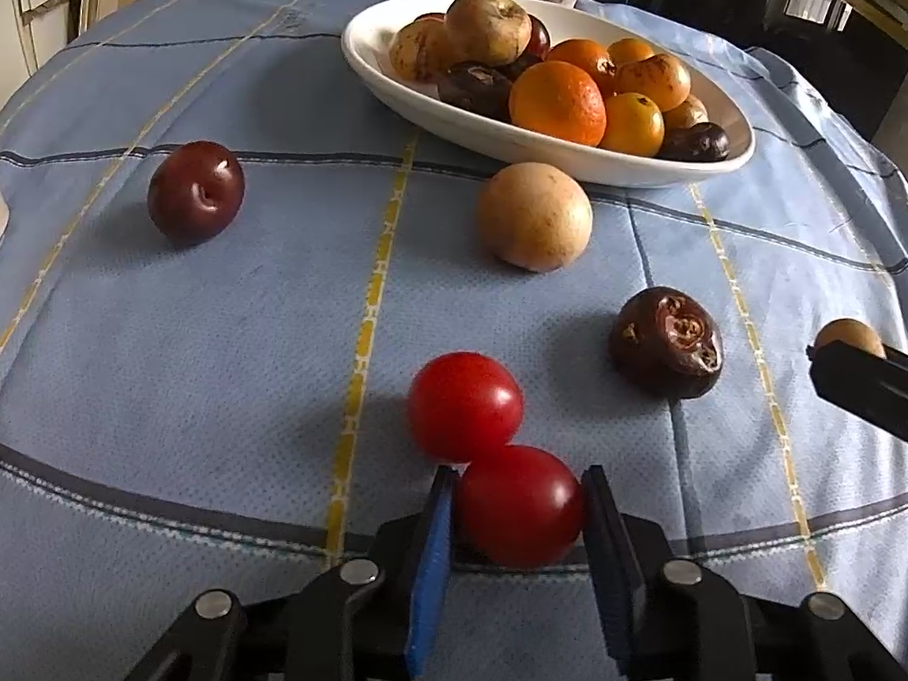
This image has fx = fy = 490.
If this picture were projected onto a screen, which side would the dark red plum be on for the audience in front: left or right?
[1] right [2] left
[2] left
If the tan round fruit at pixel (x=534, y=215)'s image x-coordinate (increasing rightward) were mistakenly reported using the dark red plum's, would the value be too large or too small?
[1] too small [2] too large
[1] too small
